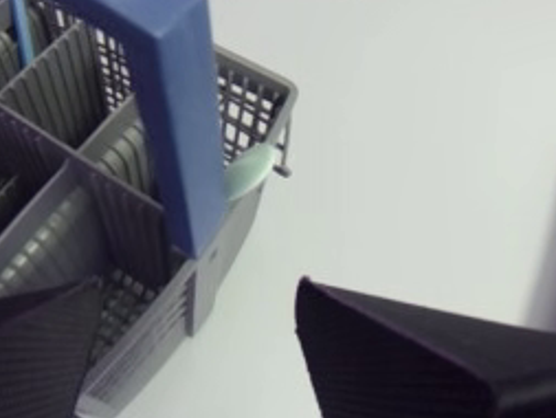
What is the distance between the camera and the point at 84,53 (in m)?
0.236

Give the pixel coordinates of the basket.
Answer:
(27, 166)

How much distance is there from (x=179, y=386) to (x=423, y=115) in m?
0.252

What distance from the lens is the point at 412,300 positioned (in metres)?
0.289

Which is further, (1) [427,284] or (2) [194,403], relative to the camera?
(1) [427,284]

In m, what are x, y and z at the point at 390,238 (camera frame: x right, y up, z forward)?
(0.070, -0.019, 0.306)

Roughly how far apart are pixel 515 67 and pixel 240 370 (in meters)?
0.350

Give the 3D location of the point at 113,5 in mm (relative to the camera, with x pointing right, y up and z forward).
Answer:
(-29, 37, 82)

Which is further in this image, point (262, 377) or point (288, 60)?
point (288, 60)

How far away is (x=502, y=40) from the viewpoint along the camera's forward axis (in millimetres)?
422

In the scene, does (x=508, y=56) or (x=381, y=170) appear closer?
(x=381, y=170)

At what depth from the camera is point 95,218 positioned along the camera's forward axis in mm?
211

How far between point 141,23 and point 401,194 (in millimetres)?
263

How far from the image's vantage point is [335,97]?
353mm

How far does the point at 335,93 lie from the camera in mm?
355

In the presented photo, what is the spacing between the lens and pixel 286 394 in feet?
0.831

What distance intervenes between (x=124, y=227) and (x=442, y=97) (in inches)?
10.67

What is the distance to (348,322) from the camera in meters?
0.094
